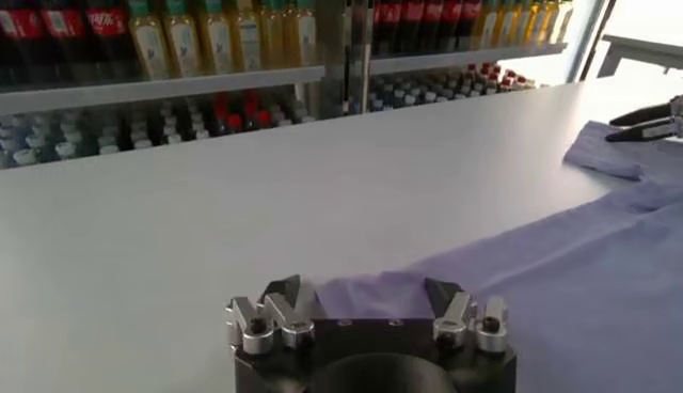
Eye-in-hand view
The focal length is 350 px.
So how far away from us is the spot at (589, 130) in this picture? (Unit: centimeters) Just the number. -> 46
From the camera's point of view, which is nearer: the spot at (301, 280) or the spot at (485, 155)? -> spot at (301, 280)
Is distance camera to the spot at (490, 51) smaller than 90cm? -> no
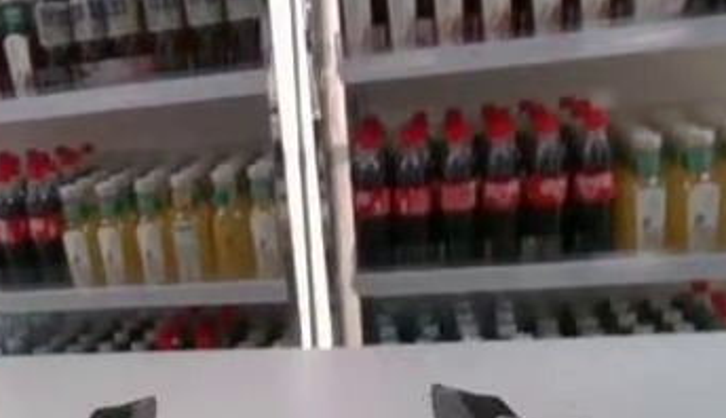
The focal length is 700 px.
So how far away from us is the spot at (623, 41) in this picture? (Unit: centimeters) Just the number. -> 110
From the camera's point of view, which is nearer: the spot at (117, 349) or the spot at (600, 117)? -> spot at (600, 117)
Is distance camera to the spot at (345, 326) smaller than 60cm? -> no
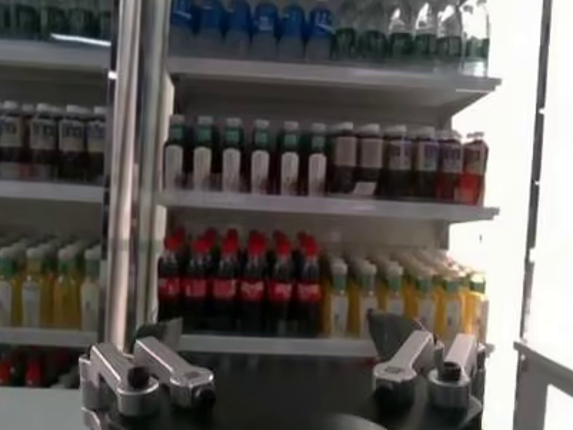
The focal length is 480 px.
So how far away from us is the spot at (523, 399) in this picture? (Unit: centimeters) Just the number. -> 104
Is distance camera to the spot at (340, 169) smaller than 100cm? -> no
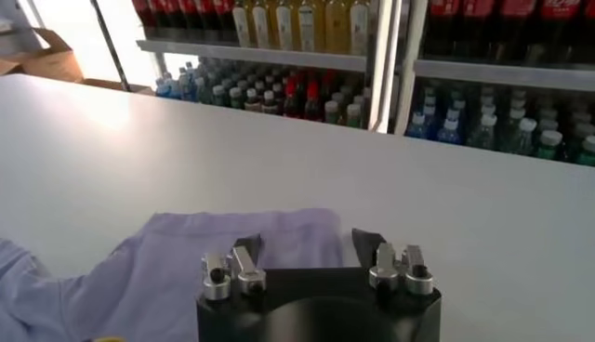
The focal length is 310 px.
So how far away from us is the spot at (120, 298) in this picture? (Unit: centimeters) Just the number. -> 20
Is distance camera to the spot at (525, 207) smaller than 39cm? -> yes
